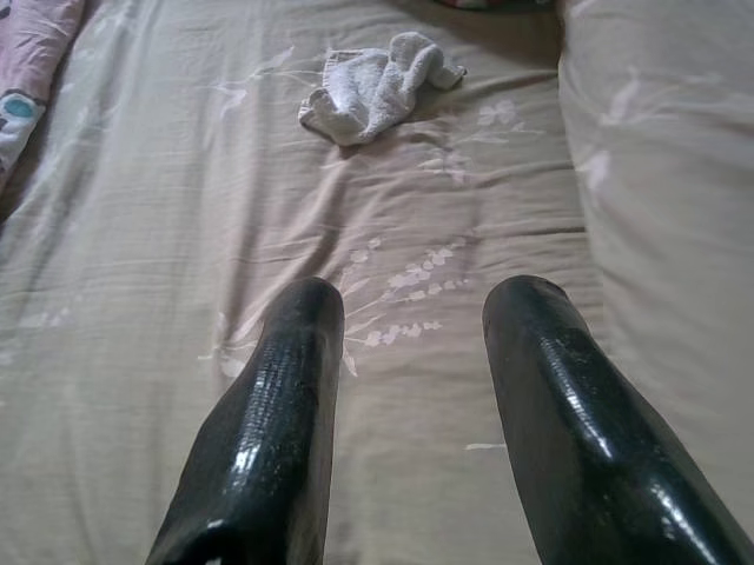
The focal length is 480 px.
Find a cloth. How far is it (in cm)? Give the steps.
Position in the image: (378, 84)
Endpoints: (305, 126), (432, 42)
Apparent size = √((432 - 305)² + (126 - 42)²) = 152 px
Physical size ≈ 18.3 cm
Depth = focal length · physical size / apparent size = 480 · 18.3 / 152 = 57.8 cm
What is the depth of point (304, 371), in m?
0.067
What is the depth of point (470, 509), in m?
0.330
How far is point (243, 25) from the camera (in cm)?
69.5
